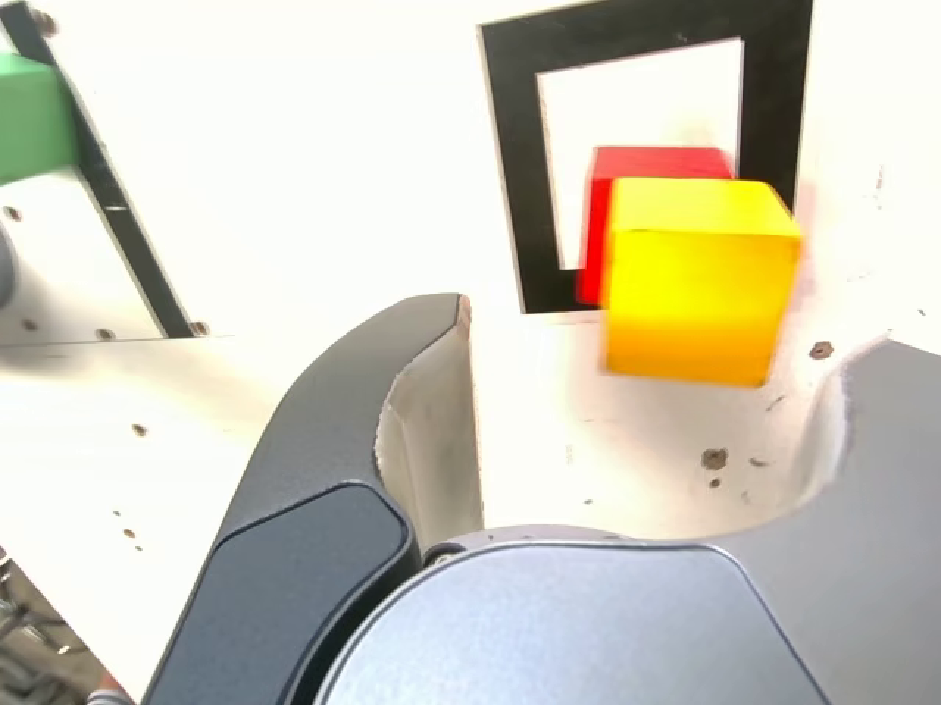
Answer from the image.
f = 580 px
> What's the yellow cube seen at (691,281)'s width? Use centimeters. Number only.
4.0
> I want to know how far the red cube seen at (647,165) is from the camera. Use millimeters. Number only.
172
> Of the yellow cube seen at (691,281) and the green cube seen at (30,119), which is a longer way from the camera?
green cube
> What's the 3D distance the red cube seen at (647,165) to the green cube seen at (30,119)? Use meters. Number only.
0.236
